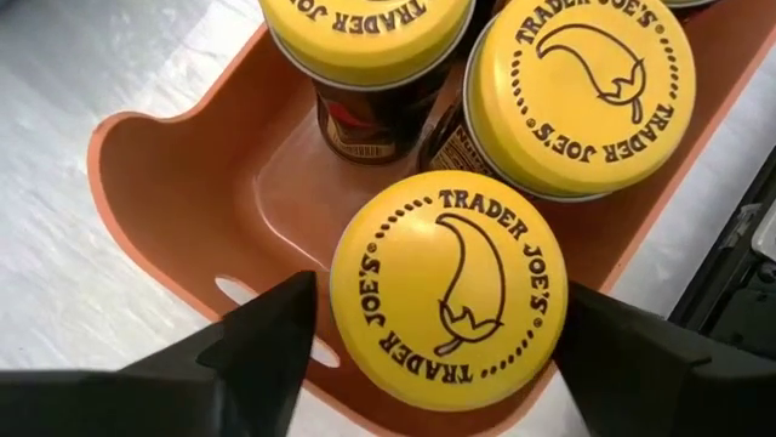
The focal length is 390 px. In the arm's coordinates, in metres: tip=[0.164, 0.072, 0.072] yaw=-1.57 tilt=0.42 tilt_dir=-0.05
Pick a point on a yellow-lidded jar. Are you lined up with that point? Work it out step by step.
Yellow-lidded jar: pixel (449, 260)
Spot straight below the gripper: (430, 287)
Offset right in the image ~ 0.000 m
Offset up in the image ~ 0.009 m
Image right, in the arm's axes = (cos(yaw), sin(yaw)) = (cos(-1.57), sin(-1.57)) = (0.001, -1.000)
Image up, in the arm's axes = (-sin(yaw), cos(yaw)) = (1.000, 0.001)
Move = offset right * image right + offset up * image up = 0.000 * (0.001, -1.000) + 0.009 * (1.000, 0.001) = (0.009, 0.000) m
Goal = tip + move = (0.164, 0.072) + (0.009, 0.000) = (0.173, 0.072) m
Distance to move = sqrt(0.009**2 + 0.000**2) = 0.009 m
Lined up (within 0.02 m)? 0.009 < 0.02, so yes
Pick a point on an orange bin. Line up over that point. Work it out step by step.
Orange bin: pixel (183, 196)
Spot straight below the gripper: (430, 287)
Offset right in the image ~ -0.086 m
Offset up in the image ~ 0.029 m
Image right, in the arm's axes = (cos(yaw), sin(yaw)) = (cos(-1.57), sin(-1.57)) = (0.001, -1.000)
Image up, in the arm's axes = (-sin(yaw), cos(yaw)) = (1.000, 0.001)
Move = offset right * image right + offset up * image up = -0.086 * (0.001, -1.000) + 0.029 * (1.000, 0.001) = (0.029, 0.086) m
Goal = tip + move = (0.164, 0.072) + (0.029, 0.086) = (0.193, 0.158) m
Distance to move = sqrt(0.029**2 + 0.086**2) = 0.091 m
Lined up already (within 0.02 m)? 0.091 >= 0.02, so no
